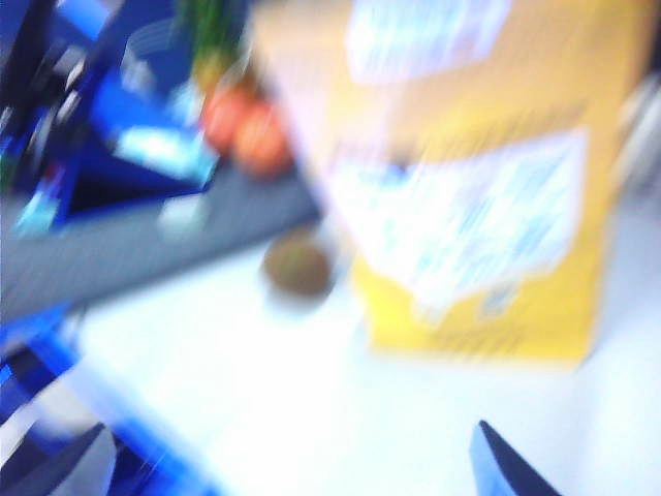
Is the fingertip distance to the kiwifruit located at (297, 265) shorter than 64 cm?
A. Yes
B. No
A
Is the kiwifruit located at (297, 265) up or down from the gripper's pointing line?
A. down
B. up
A
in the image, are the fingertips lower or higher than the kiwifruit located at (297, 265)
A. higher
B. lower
B
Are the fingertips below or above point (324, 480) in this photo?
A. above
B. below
A
